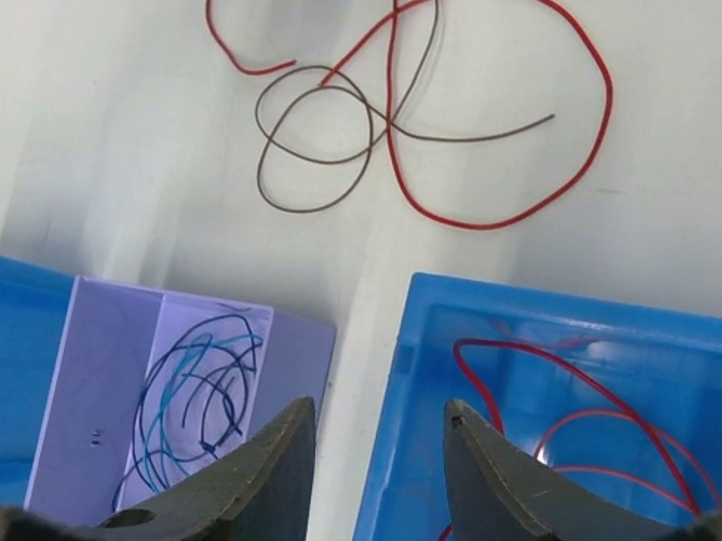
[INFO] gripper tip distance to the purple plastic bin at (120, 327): 0.330 m.
